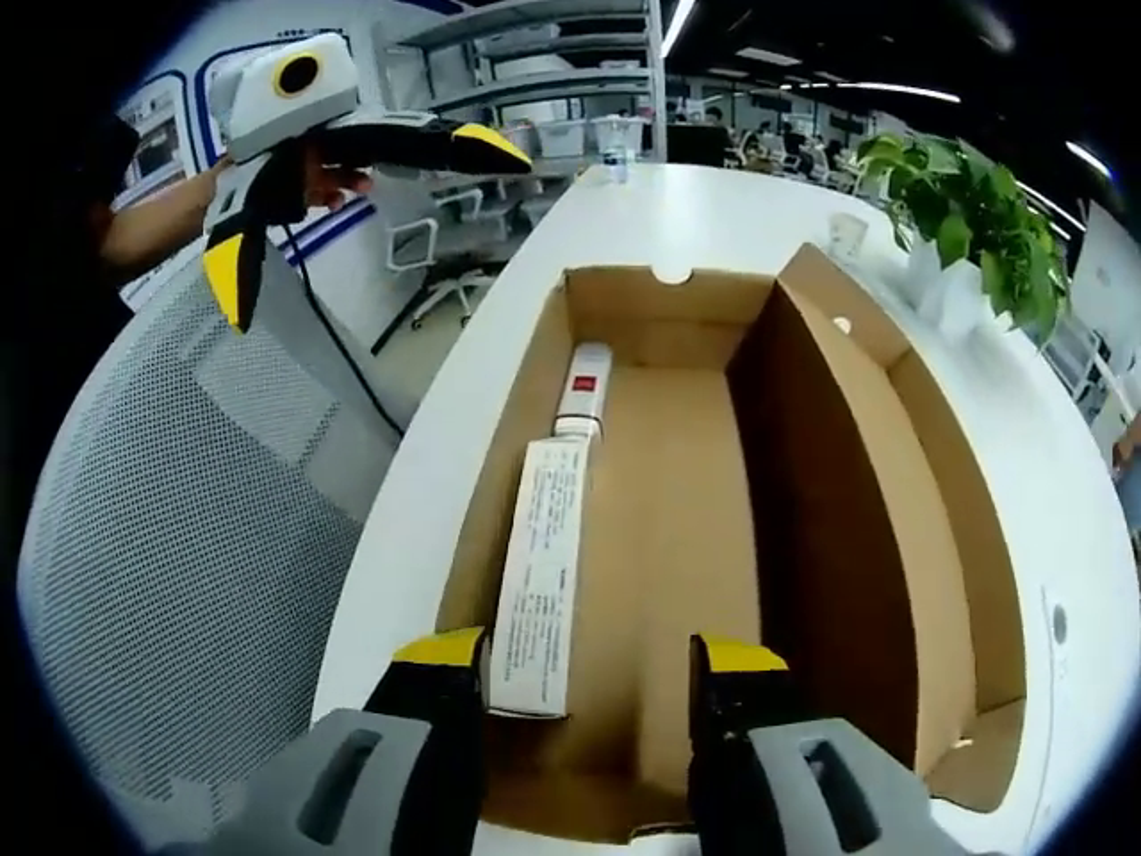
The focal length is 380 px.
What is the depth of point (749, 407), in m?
0.26
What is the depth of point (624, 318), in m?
0.26
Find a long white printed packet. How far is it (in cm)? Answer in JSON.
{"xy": [541, 598], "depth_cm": 12.8}
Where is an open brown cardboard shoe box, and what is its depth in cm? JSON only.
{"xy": [665, 518], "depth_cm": 21.3}
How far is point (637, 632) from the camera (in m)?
0.17
